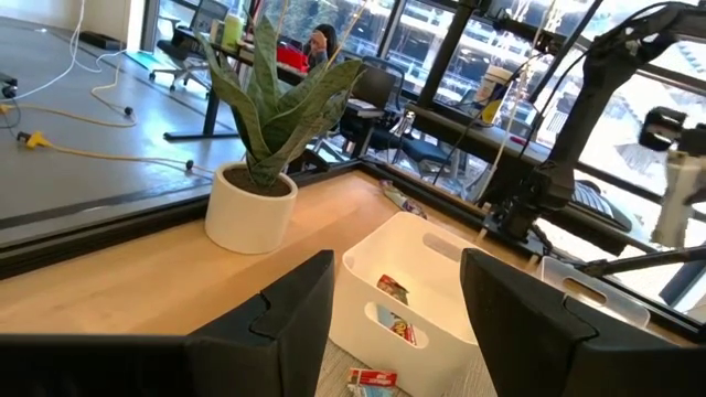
Q: From the camera, how far is point [180, 30]? Measure in cm.
A: Roughly 321.3 centimeters from the viewpoint.
Q: From the camera, how far is point [682, 338]? Measure in cm.
A: Roughly 63.6 centimeters from the viewpoint.
Q: From the camera, how far is point [423, 153]? Measure in cm.
A: Roughly 262.4 centimeters from the viewpoint.
Q: From the camera, how far is point [431, 306]? Measure in cm.
A: Roughly 44.3 centimeters from the viewpoint.
Q: From the camera, how far is point [612, 267]? Measure in cm.
A: Roughly 66.8 centimeters from the viewpoint.
Q: From the camera, how far is point [102, 293]? Measure in cm.
A: Roughly 28.4 centimeters from the viewpoint.
Q: how far away is point [33, 325] from the camera in this shot
Measure in cm.
A: Maybe 24.2 centimeters.
